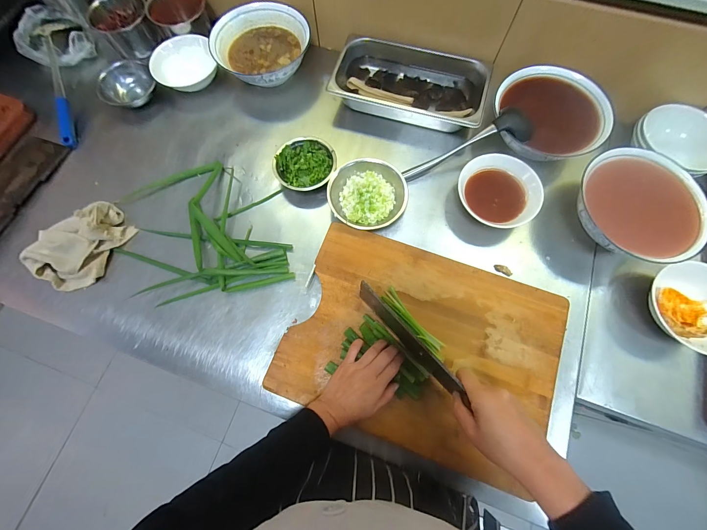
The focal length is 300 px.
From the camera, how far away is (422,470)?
1.583ft

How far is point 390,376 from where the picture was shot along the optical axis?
17.72 inches

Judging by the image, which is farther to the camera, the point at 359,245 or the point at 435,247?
the point at 435,247

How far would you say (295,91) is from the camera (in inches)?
28.50

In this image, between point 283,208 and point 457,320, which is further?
point 283,208

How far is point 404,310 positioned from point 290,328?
0.655 ft

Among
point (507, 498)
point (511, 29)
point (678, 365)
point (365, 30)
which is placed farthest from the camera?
point (365, 30)

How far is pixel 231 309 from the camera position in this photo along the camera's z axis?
540 mm

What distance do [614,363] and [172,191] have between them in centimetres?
90.8

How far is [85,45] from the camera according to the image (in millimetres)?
728

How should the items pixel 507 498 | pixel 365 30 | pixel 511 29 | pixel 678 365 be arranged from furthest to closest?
pixel 365 30 > pixel 511 29 > pixel 678 365 > pixel 507 498

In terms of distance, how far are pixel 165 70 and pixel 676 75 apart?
1065mm

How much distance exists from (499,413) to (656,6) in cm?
69.6

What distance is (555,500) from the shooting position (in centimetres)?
29.2

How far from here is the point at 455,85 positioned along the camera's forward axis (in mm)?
658

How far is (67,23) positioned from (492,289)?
1.157 metres

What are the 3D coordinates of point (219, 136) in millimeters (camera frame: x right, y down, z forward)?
(-296, -284, 653)

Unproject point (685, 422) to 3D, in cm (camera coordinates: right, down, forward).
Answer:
(56.2, 26.7, 50.2)

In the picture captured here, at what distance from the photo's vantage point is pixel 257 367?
51.3 centimetres

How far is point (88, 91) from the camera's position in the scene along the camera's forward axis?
71.5cm

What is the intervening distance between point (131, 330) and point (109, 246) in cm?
17.1

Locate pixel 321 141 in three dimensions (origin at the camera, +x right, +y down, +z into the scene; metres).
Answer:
(-0.066, -0.255, 0.611)

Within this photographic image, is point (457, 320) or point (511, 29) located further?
point (511, 29)
